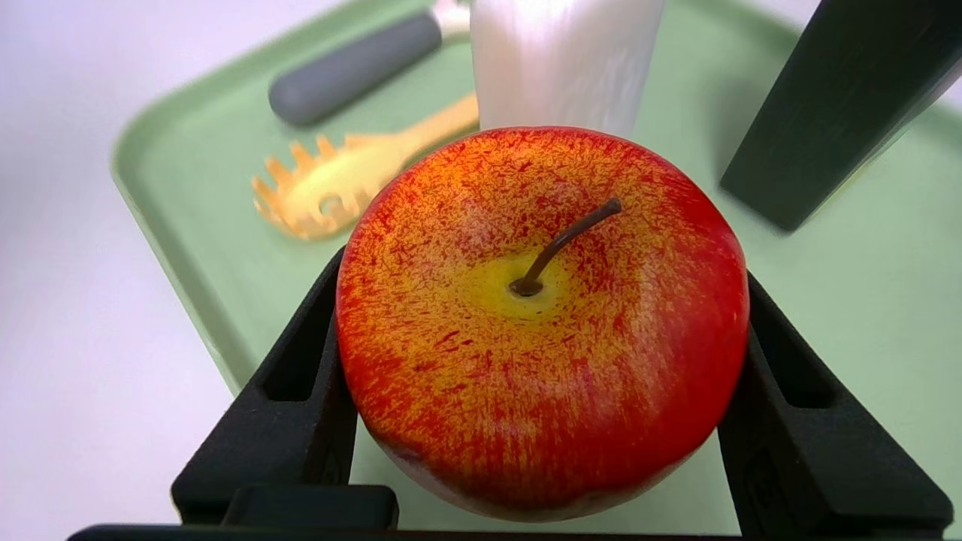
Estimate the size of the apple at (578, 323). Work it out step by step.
Real size ≈ 6.9 cm
Endpoints: (338, 323), (746, 323)
Apparent size = 746 − 338 = 408 px
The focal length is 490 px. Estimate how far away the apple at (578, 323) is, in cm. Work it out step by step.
Distance from the camera = focal length × real size / apparent size = 490 × 6.9 / 408 = 8.3 cm
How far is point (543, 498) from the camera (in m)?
0.071
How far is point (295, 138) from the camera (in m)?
0.220
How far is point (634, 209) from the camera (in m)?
0.088
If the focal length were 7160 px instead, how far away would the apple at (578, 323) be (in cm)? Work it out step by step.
Distance from the camera = focal length × real size / apparent size = 7160 × 6.9 / 408 = 121.1 cm
